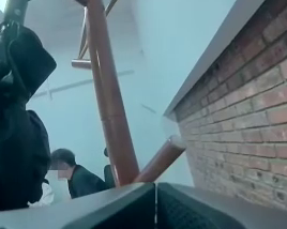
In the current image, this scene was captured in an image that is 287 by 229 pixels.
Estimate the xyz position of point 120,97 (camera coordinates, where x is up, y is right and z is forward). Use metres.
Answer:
(0.021, -0.030, 0.206)

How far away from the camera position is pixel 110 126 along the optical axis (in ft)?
0.641

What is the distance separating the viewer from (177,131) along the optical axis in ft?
6.333

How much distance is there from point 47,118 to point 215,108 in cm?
208.9

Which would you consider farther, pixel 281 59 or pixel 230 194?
pixel 230 194

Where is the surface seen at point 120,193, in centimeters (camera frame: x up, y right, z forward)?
(-4.6, -1.4, 9.0)

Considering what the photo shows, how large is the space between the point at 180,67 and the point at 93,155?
1.615 meters

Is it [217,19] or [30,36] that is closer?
[30,36]

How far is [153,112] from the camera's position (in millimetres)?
2065

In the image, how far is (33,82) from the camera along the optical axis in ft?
0.508

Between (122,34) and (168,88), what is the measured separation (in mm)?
1532

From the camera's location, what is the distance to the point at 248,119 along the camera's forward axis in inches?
22.36

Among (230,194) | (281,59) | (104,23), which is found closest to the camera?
(104,23)

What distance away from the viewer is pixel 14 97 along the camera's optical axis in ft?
0.411

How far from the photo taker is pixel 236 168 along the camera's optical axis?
0.741 metres

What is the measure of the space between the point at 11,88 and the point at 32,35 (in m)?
0.068

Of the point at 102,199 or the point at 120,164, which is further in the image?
the point at 120,164

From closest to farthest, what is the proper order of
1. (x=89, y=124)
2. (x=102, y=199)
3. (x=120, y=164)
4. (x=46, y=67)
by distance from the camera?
(x=102, y=199)
(x=46, y=67)
(x=120, y=164)
(x=89, y=124)

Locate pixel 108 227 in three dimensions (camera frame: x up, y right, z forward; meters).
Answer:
(-0.051, -0.016, 0.066)

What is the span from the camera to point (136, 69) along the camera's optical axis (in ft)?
7.127

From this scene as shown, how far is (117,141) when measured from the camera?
0.629ft

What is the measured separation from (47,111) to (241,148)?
2255mm

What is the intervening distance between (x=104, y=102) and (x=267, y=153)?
1.950ft
